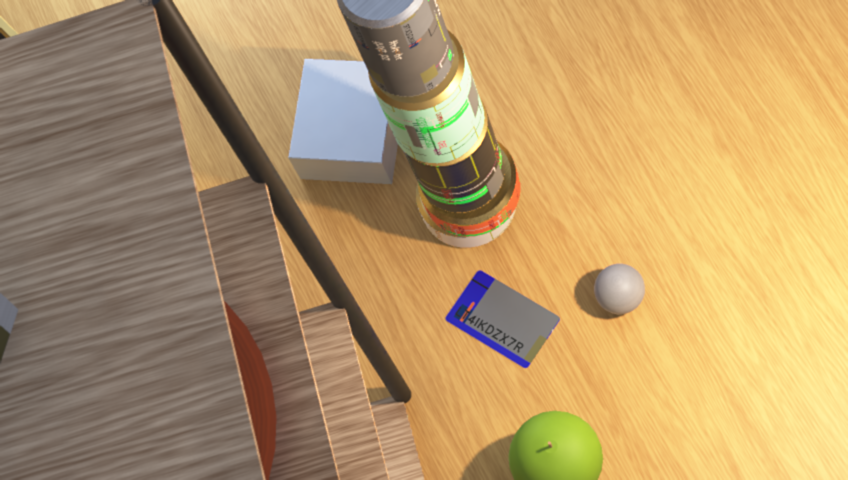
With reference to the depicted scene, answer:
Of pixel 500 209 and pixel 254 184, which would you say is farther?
pixel 500 209

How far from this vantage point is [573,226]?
5.897 ft

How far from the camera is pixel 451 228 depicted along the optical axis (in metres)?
1.76

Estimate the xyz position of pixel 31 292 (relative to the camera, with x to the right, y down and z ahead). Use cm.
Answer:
(-19.7, 2.6, 103.9)

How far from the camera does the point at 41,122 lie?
3.519 feet

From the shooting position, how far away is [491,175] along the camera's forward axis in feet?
5.60

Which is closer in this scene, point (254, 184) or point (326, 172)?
point (254, 184)

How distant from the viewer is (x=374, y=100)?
5.966 feet

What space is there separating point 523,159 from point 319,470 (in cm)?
64.4

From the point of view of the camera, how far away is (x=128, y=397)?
3.312 ft

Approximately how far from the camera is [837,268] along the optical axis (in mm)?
1743

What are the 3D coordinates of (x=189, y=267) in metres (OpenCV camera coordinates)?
(-0.116, 0.014, 1.029)

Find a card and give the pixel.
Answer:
(502, 319)

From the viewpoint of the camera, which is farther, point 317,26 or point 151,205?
point 317,26

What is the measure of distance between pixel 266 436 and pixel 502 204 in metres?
0.55

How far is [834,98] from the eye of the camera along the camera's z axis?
1798 millimetres

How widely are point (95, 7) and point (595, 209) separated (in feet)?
1.72

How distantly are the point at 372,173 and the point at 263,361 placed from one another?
0.59 m
